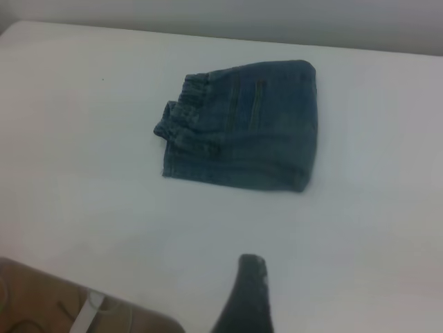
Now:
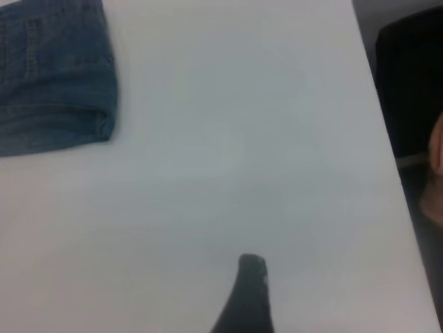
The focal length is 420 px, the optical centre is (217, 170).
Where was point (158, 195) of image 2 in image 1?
[333, 248]
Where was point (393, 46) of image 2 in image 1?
out of view
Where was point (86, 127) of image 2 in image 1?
[286, 178]
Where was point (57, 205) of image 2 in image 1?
[255, 234]
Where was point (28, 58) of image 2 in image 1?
[253, 113]
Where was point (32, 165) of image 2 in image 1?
[242, 198]
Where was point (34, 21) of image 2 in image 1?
[261, 83]
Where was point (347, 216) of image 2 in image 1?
out of view
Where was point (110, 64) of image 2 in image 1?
[314, 129]
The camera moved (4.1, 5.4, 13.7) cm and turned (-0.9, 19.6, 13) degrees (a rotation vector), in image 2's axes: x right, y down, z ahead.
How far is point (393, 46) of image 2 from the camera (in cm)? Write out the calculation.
Same point in image 1: out of view, so can't triangulate
Estimated depth ≈ 61.8 cm
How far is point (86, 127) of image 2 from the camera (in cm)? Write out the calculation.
Same point in image 1: (286, 178)
Lens distortion: small
Without the rotation = (286, 178) rotated by (0.9, -19.6, -13) degrees = (141, 172)
Parallax in x = 141 - 86 = 55 px
Pixels from centre = 141 - 217 = -76 px
Depth = (focal length · move right - pixels from centre · move ahead) / parallax = (420 · 4.1 - (-76) · 13.7) / 55 = (1722 - (-1041.2)) / 55 = 2763.2 / 55 = 50.2 cm
